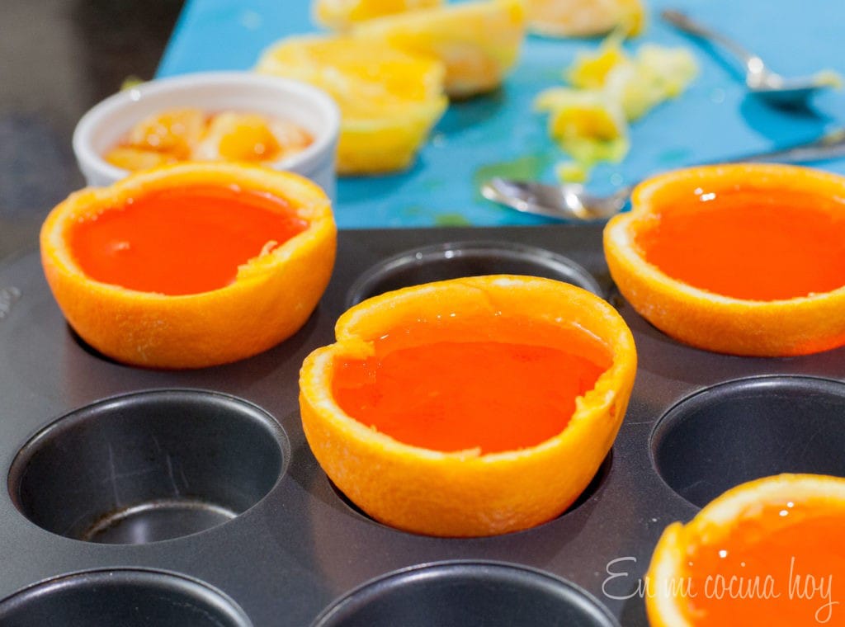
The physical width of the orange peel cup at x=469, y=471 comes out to 2.9 inches.
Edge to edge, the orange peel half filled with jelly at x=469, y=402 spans 3.1 inches.
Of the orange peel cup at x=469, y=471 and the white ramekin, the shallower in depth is the orange peel cup.
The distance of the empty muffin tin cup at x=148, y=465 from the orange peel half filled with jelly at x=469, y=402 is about 3.6 inches.
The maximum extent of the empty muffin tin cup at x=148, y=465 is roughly 2.8 inches.
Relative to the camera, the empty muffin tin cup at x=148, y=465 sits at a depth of 16.8 inches.
